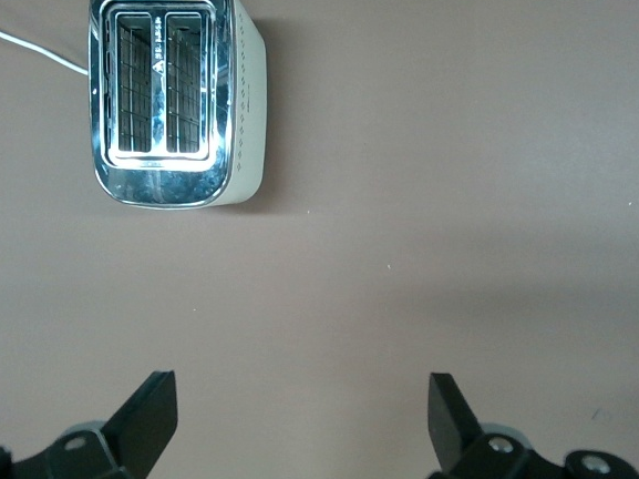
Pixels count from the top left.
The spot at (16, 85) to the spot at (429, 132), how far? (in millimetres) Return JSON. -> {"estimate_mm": 606}
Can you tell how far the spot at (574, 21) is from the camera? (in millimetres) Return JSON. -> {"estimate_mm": 559}
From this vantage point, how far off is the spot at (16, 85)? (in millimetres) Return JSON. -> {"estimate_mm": 635}
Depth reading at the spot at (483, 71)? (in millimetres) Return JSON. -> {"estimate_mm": 576}
